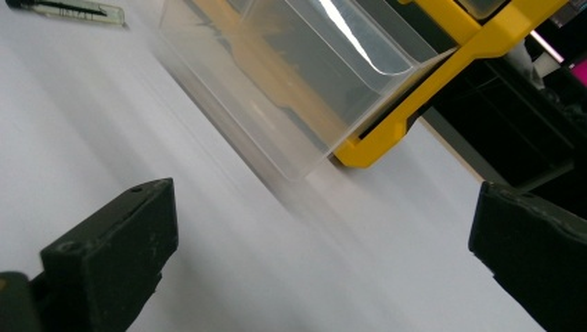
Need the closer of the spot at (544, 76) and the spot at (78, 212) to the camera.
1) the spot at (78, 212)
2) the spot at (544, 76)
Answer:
1
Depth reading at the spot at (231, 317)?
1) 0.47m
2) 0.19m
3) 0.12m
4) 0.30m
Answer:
3
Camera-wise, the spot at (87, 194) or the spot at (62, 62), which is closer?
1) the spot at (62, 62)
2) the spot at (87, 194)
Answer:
2
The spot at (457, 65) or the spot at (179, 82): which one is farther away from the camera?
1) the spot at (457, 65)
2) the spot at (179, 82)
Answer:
2
